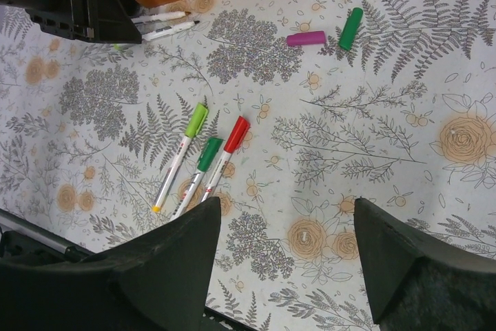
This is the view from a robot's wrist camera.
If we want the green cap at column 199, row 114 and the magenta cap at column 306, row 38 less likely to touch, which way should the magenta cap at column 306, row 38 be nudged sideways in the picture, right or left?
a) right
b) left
a
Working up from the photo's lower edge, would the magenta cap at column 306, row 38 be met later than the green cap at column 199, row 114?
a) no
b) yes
b
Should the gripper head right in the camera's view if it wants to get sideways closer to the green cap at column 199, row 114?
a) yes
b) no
b
